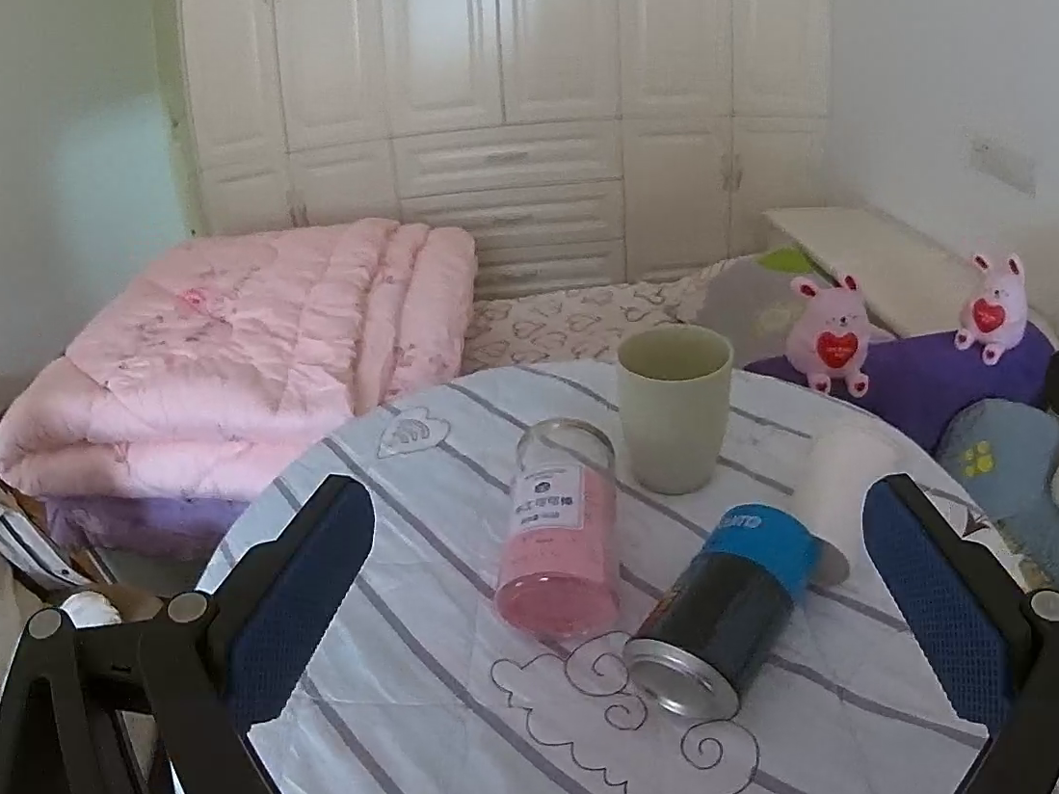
Before I pick it up, is the green cup wider than 15 cm? Yes or no? no
real length of the green cup? I'd say 12 cm.
In terms of depth, which comes first from the camera: the round table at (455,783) or the green cup? The round table.
